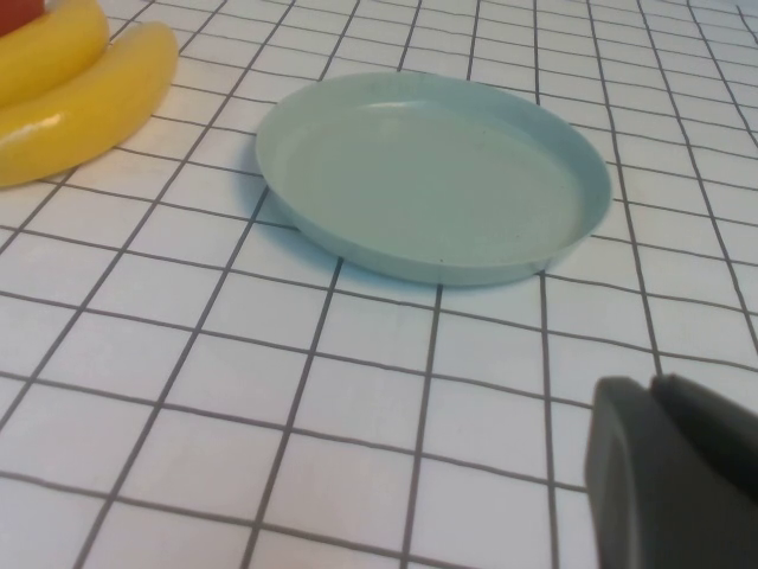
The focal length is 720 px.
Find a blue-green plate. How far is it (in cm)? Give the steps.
Position in the image: (432, 173)
Edges: (255, 144), (605, 214)
Size in pixels = sqrt((605 - 255)^2 + (214 - 144)^2) = 357 px
True size: about 18.7 cm
Depth = focal length * true size / size in pixels = 720 * 18.7 / 357 = 37.7 cm
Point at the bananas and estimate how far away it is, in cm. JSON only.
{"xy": [84, 102], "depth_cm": 36.9}
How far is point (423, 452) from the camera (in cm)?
27.2
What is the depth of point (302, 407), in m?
0.284
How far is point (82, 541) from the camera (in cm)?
23.3
